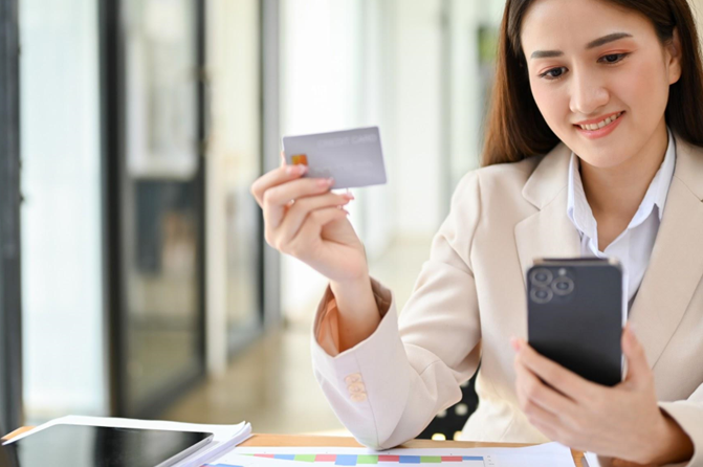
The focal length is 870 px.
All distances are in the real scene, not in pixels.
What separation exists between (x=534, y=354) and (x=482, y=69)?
556cm

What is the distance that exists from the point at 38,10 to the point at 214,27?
1431 millimetres

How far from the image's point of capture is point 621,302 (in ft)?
2.89

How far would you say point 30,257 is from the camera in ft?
9.42

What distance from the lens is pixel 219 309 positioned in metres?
4.31

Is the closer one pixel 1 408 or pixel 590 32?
pixel 590 32

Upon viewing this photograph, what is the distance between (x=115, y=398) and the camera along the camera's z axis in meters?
3.35

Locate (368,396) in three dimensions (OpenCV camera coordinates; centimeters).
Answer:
(2, 21, 113)

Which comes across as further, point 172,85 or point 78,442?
point 172,85

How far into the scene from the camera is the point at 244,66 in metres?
4.87

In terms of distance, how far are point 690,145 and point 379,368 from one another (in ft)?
2.13

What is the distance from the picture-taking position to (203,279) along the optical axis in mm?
4240

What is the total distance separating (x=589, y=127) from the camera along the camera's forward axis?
4.22 feet

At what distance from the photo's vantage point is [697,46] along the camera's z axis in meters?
1.33

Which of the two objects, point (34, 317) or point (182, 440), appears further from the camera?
point (34, 317)

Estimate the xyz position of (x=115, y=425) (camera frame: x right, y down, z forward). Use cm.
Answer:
(-32, 26, 119)

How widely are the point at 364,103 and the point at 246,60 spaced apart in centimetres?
304

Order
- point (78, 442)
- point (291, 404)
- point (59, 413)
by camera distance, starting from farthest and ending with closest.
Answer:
point (291, 404), point (59, 413), point (78, 442)

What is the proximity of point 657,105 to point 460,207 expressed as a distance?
1.12 ft

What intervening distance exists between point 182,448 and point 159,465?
2.5 inches

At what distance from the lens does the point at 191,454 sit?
109cm

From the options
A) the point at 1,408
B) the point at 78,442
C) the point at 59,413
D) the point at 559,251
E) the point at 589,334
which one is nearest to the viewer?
the point at 589,334

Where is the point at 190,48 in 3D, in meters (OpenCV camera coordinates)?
(-0.75, -0.86, 4.05)
